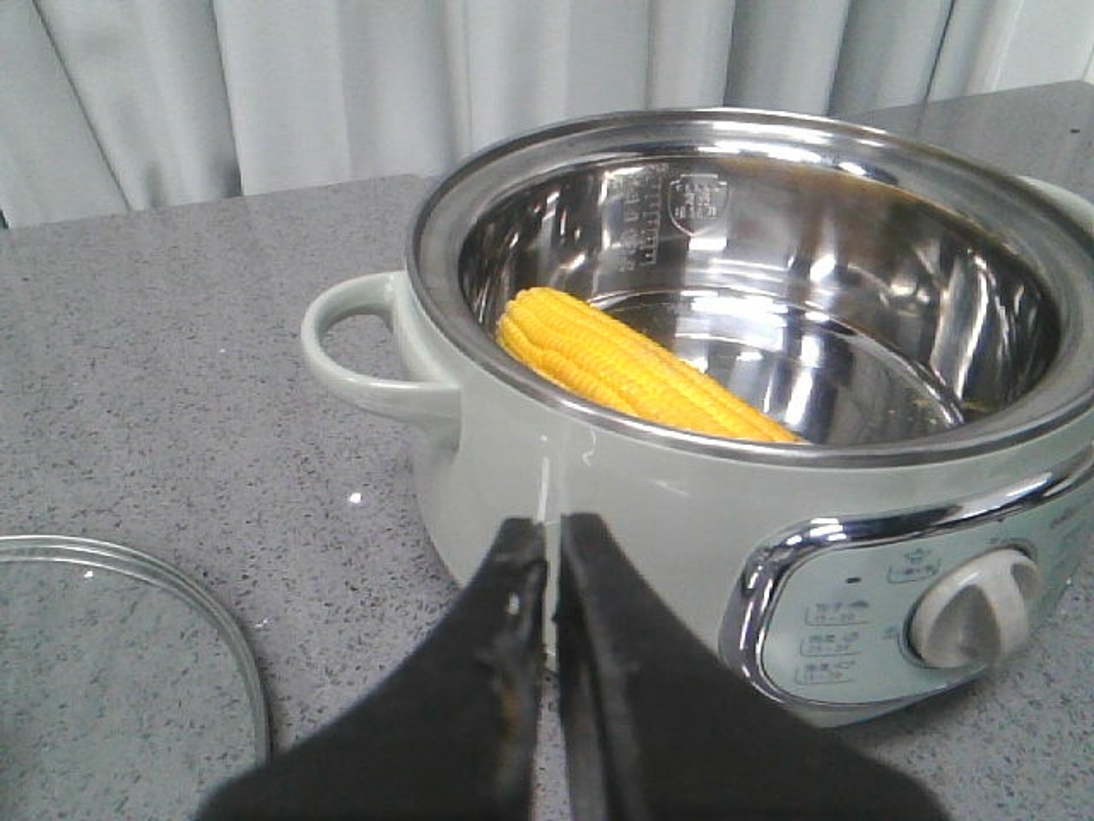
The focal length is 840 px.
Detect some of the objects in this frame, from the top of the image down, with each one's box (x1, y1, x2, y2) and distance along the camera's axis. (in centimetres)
- white slow cooker: [303, 109, 1094, 725], 35.7 cm
- yellow corn cob: [497, 287, 800, 441], 32.2 cm
- clear glass lid: [0, 535, 268, 821], 30.8 cm

